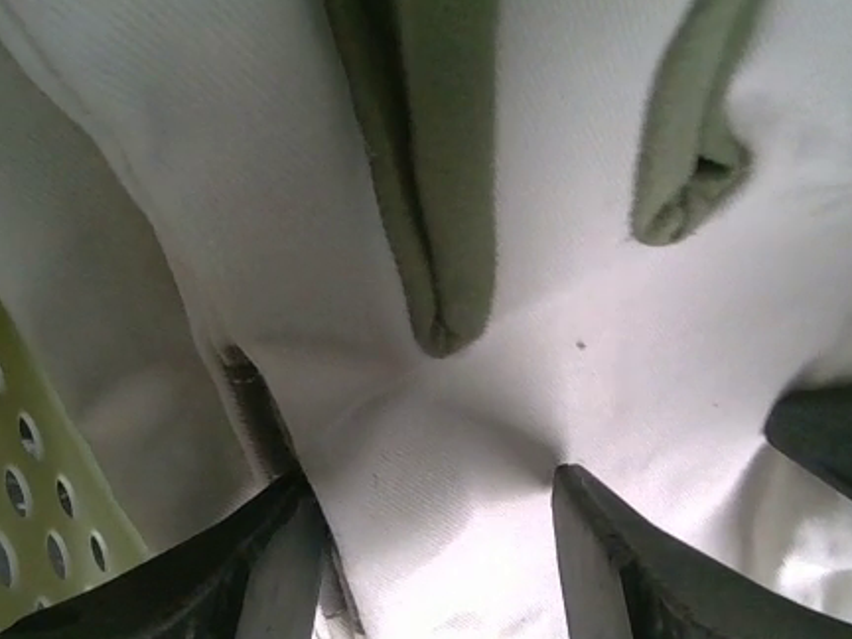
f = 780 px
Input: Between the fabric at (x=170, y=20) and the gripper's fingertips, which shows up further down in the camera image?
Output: the gripper's fingertips
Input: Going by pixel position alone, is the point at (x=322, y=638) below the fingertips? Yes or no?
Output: yes
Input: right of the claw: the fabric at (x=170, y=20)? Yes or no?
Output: no
